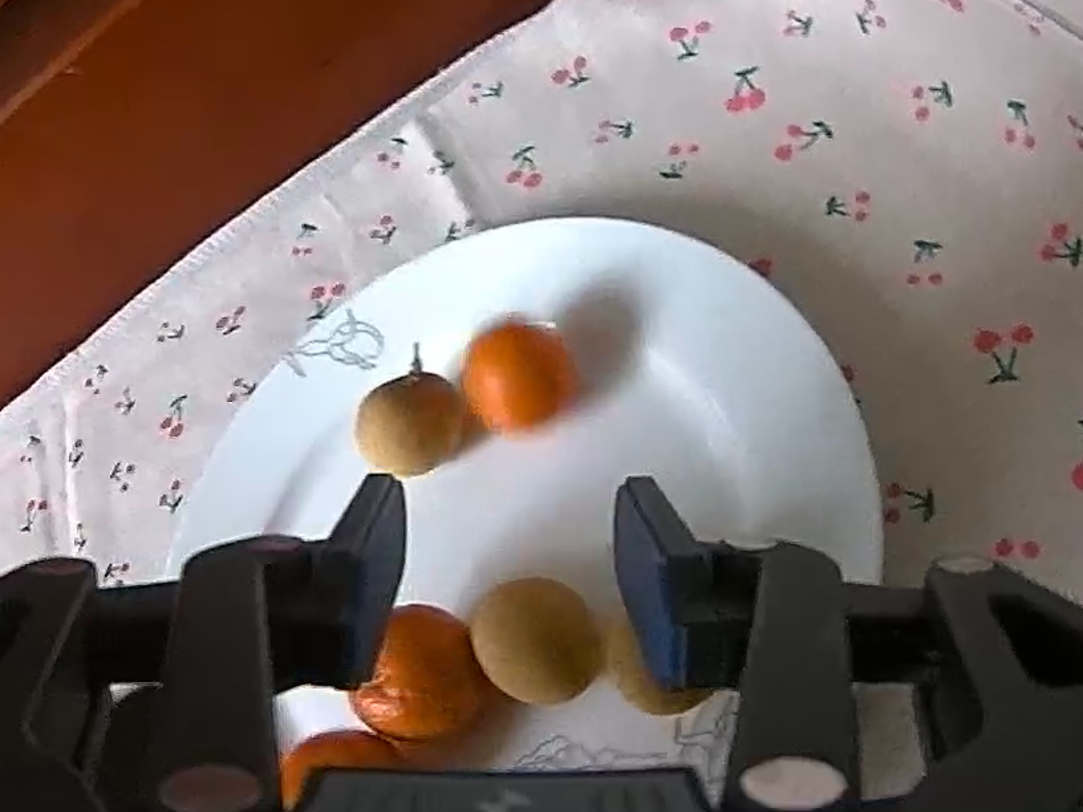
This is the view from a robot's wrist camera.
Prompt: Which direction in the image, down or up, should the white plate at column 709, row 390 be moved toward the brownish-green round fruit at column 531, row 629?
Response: down

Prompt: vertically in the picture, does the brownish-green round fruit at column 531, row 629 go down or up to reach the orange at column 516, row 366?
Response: up

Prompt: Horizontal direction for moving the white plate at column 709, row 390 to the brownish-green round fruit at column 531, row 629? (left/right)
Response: left

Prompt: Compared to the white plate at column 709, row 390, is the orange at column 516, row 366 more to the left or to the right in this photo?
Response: left

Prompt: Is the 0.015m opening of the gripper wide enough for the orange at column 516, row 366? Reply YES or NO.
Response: NO

